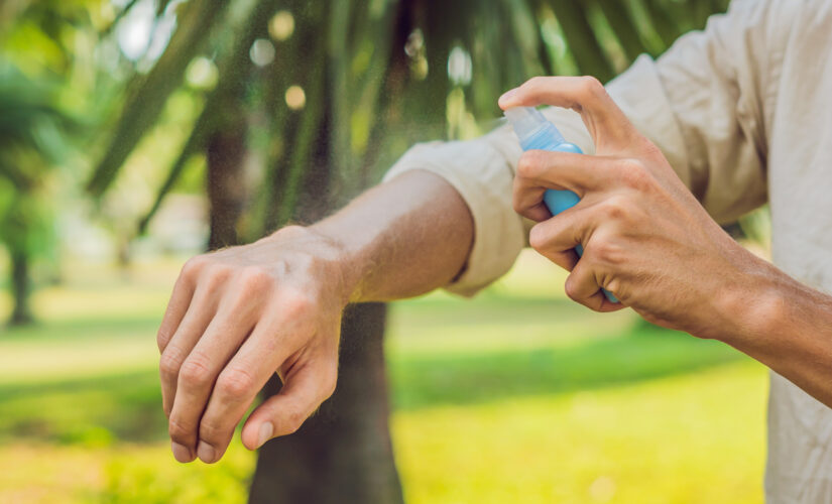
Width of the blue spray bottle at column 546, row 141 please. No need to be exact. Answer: Looks like 0.03 metres.
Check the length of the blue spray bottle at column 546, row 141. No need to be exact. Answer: around 0.12 metres
